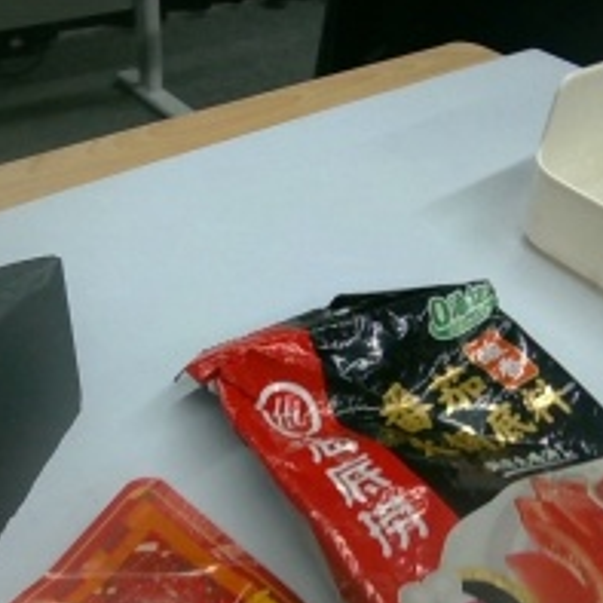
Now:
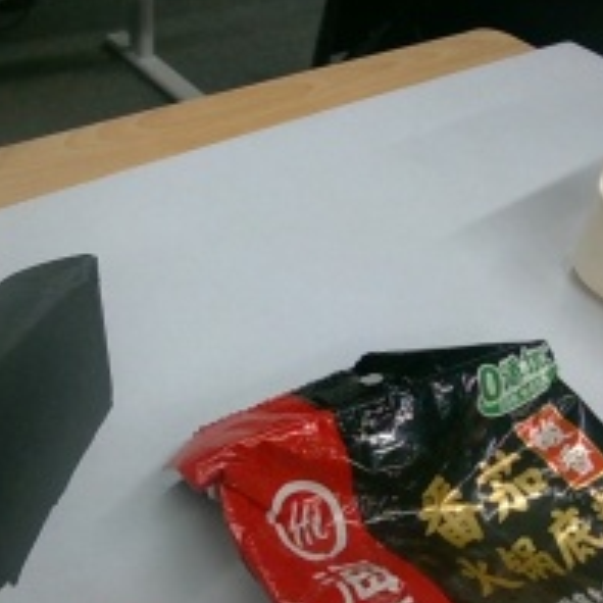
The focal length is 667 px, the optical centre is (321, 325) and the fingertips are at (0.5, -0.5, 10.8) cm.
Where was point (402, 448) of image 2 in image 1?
[366, 361]
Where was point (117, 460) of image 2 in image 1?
[139, 378]
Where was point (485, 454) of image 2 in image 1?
[436, 367]
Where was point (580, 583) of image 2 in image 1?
[508, 453]
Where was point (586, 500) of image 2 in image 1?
[518, 397]
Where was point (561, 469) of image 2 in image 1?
[499, 376]
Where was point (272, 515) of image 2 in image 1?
[260, 404]
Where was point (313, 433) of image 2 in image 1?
[292, 346]
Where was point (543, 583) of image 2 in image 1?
[478, 453]
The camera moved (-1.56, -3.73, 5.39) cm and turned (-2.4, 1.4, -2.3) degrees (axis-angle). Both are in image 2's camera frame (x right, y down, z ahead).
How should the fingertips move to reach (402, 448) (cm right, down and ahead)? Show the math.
Match in image 1: (366, 361)
Lens distortion: small
Without the rotation = (366, 361) rotated by (2.4, -1.4, 2.3) degrees = (349, 334)
Parallax in y = 334 - 448 = -114 px
Pixels from centre = 334 - 325 = 9 px
Depth = (focal length * move down - pixels from centre * move ahead) / parallax = (667 * (-3.73) - 9 * 5.39) / (-114) = (-2487.91 - 48.51) / (-114) = -2536.42 / (-114) = 22.2 cm
Right of the camera = (x - centre x) * depth / focal length = (402 - 321) * 22.2 / 667 = 2.7 cm
Down from the camera = (y - centre y) * depth / focal length = (448 - 325) * 22.2 / 667 = 4.1 cm
From the fingertips = (right, down, depth) - fingertips = (2.7, 4.1, 22.2) - (0.5, -0.5, 10.8) = (2.2, 4.6, 11.4) cm
If I closed now, would that point be between the fingertips? no
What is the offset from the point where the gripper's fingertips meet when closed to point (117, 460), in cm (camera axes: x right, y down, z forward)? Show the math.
Match in image 1: (139, 378)
Lens distortion: small
Without the rotation = (139, 378) rotated by (2.4, -1.4, 2.3) degrees = (120, 343)
Parallax in y = 343 - 460 = -117 px
Pixels from centre = 343 - 325 = 18 px
Depth = (focal length * move down - pixels from centre * move ahead) / parallax = (667 * (-3.73) - 18 * 5.39) / (-117) = (-2487.91 - 97.02) / (-117) = -2584.93 / (-117) = 22.1 cm
Right of the camera = (x - centre x) * depth / focal length = (117 - 321) * 22.1 / 667 = -6.8 cm
Down from the camera = (y - centre y) * depth / focal length = (460 - 325) * 22.1 / 667 = 4.5 cm
From the fingertips = (right, down, depth) - fingertips = (-6.8, 4.5, 22.1) - (0.5, -0.5, 10.8) = (-7.3, 5.0, 11.3) cm
If I closed now, would that point be between the fingertips? no
